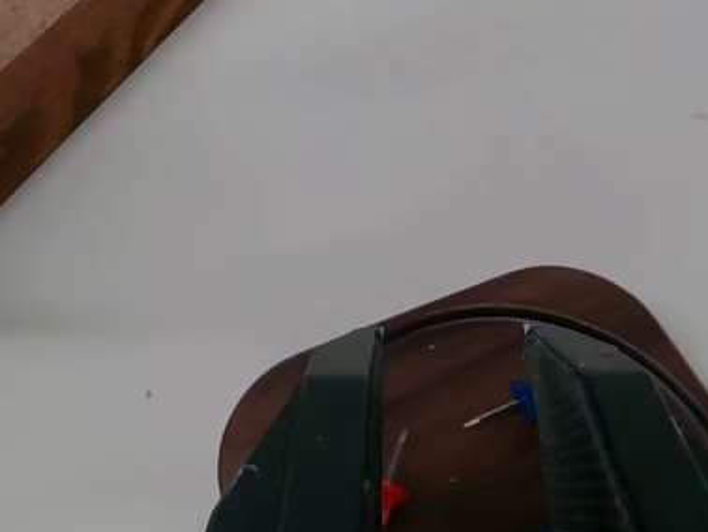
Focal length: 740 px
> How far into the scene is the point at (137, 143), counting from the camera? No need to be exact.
8 in
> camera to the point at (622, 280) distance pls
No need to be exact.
7 in
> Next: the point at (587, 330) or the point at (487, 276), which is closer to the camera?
The point at (587, 330)
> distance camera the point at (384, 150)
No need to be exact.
8 in
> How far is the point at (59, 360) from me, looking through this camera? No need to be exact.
7 in
